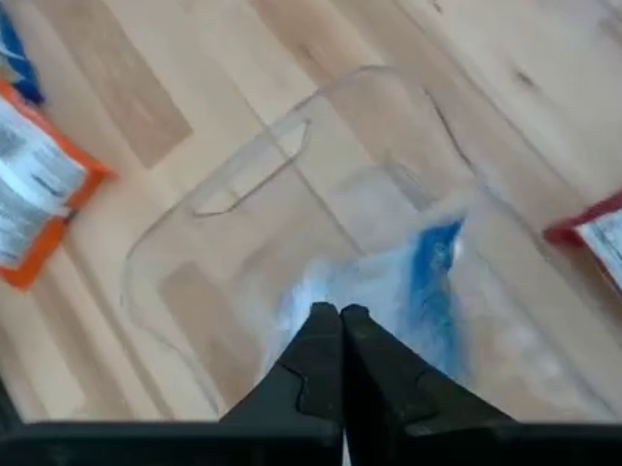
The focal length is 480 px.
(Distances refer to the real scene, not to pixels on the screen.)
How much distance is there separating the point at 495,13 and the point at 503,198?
119 mm

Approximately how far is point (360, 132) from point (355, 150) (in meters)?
0.012

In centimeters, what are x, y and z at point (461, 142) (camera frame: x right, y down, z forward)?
(8.9, -5.4, 28.5)

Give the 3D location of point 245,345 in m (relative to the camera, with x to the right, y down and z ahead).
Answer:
(-0.041, 0.070, 0.290)

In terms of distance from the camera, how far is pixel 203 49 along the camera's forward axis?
35.1 centimetres

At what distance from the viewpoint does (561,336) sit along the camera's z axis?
0.821ft

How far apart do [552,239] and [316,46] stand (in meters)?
0.195

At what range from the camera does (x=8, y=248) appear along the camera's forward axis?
34.5 cm

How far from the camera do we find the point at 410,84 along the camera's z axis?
302 mm

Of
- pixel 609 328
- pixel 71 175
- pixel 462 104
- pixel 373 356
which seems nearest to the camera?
pixel 373 356

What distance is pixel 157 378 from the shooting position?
0.298 metres

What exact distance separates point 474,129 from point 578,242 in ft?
0.283

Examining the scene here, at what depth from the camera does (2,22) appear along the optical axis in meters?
0.393

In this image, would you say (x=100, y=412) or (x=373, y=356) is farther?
(x=100, y=412)

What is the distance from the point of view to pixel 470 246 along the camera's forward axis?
10.69 inches

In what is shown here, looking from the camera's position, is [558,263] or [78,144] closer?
[558,263]

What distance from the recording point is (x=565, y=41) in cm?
28.4

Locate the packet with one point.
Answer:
[415, 295]
